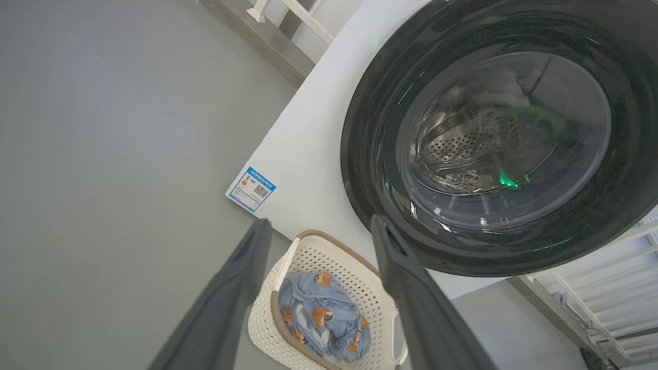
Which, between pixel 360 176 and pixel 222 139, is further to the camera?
pixel 222 139

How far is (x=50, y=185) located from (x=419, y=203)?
1.954 feet

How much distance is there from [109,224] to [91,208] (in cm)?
3.8

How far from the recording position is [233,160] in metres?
0.626

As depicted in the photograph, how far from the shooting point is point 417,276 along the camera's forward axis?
78mm

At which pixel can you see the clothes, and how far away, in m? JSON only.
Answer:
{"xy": [322, 319], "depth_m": 0.439}

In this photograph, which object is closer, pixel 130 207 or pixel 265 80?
pixel 130 207

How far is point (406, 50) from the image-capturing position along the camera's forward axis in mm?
301

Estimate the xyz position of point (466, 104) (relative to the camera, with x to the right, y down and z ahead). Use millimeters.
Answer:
(212, -116, 386)

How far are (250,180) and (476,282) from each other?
52.9cm

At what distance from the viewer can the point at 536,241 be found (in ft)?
1.371

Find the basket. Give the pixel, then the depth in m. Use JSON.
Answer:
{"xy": [330, 252], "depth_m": 0.528}

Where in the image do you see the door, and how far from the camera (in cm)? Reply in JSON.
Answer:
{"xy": [370, 128], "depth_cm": 36.5}

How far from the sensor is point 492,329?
967 millimetres

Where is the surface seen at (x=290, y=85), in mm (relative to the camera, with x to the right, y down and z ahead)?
(-153, -378, 1009)

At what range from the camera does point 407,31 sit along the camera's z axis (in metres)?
0.295

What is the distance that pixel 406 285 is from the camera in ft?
0.256

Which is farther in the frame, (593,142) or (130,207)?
(130,207)

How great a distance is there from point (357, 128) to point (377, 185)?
0.352 feet

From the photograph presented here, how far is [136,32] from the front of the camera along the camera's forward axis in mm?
655
